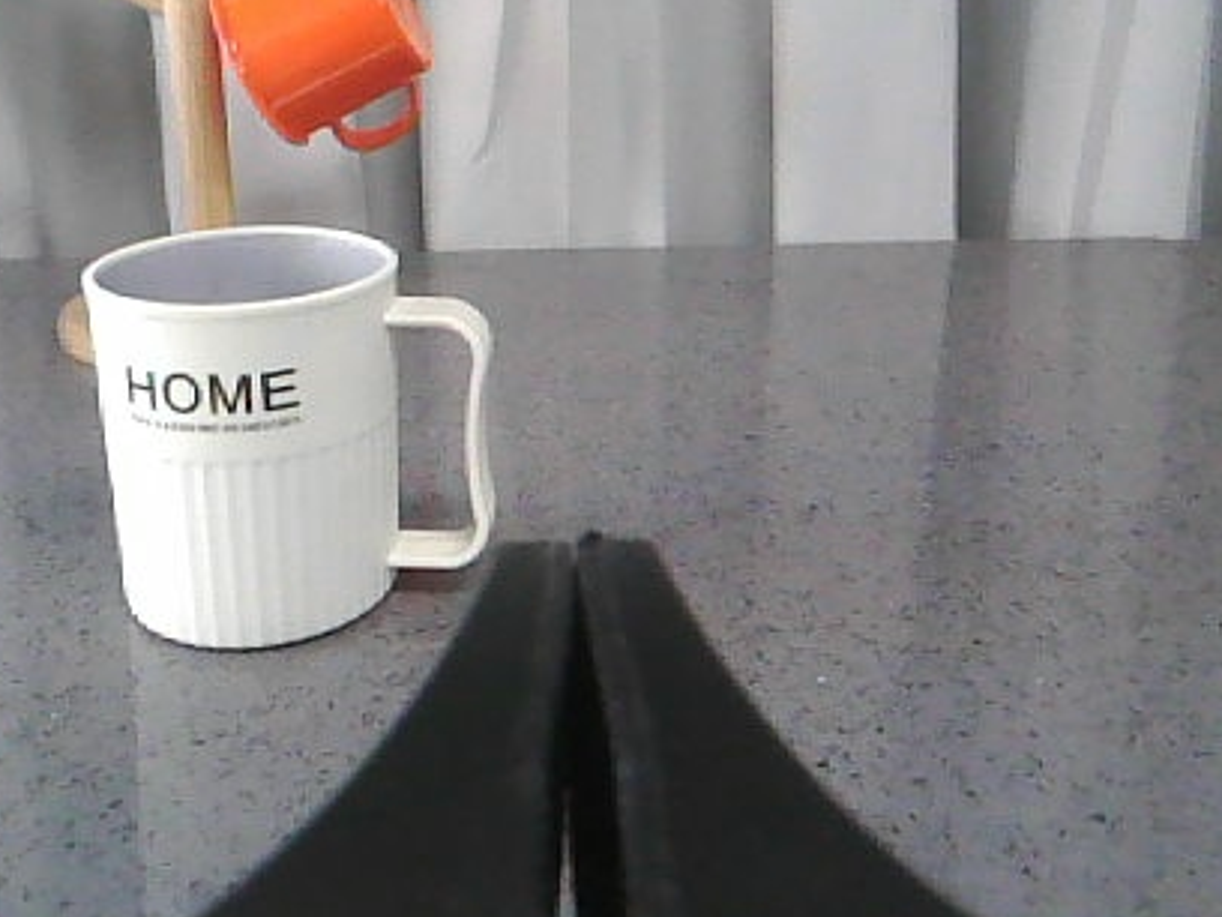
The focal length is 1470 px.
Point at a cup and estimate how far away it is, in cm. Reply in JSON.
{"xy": [241, 340], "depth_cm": 36.5}
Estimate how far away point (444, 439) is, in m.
0.534
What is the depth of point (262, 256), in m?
0.439
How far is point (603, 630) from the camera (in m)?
0.096
